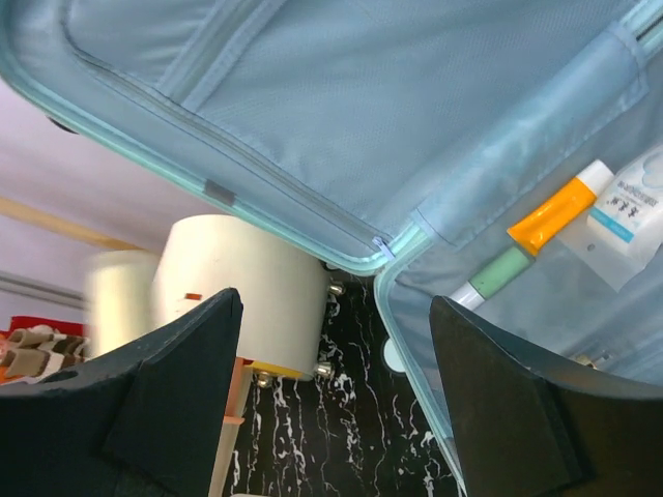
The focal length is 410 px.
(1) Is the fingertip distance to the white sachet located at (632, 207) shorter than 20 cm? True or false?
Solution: false
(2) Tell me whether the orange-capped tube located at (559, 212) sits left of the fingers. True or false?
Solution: false
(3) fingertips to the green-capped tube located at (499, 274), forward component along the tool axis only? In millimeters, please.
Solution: 198 mm
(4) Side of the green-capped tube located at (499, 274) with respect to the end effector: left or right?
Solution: right
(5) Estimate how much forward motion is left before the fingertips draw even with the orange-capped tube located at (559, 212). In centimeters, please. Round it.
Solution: 24 cm
